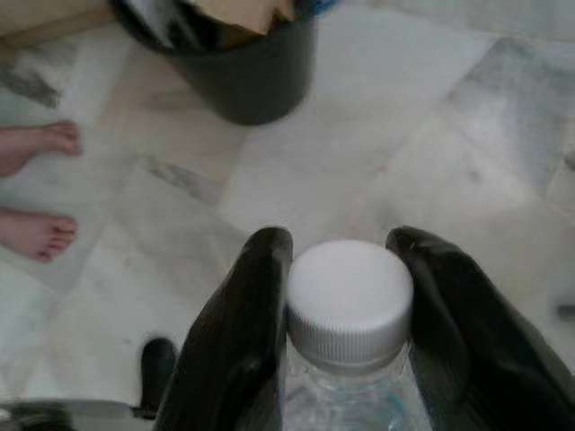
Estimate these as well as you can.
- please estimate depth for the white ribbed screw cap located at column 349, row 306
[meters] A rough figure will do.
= 0.07
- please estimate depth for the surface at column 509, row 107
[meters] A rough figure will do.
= 0.67
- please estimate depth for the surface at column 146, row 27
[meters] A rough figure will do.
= 0.51
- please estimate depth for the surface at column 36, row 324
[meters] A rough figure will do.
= 0.72
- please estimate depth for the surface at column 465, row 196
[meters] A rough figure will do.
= 0.66
